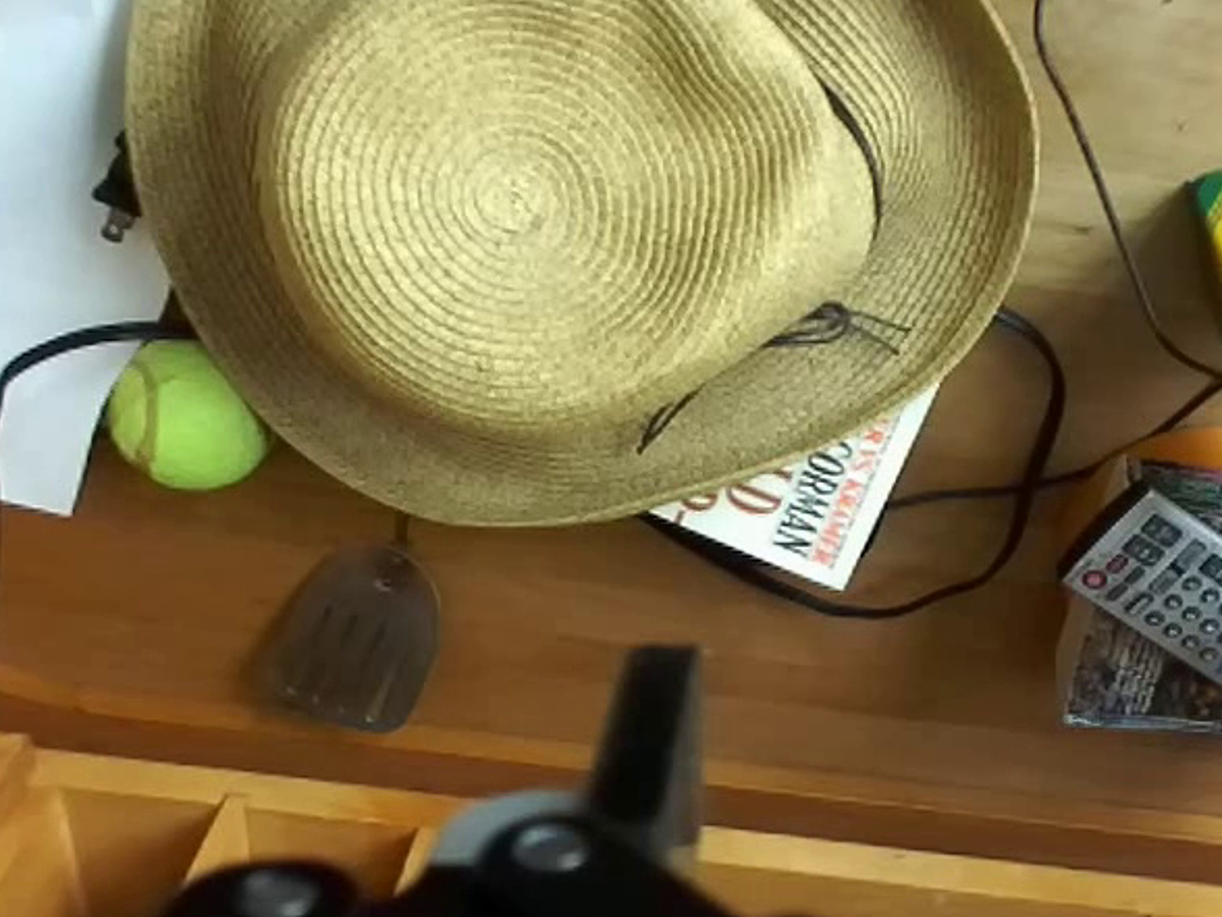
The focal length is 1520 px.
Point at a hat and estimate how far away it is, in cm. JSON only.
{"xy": [580, 113], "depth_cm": 47.7}
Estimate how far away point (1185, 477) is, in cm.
57.4
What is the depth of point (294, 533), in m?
0.678
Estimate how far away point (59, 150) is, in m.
0.568
